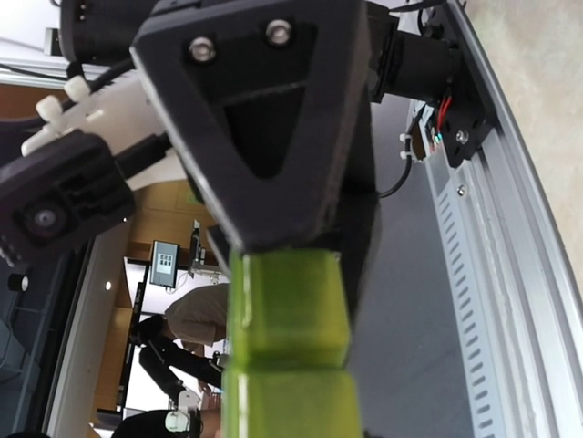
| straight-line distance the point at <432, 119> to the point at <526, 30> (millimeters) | 164 |
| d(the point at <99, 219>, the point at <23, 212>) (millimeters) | 28 |
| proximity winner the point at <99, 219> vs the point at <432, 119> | point at <99, 219> |
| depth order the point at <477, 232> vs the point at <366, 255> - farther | point at <477, 232> |
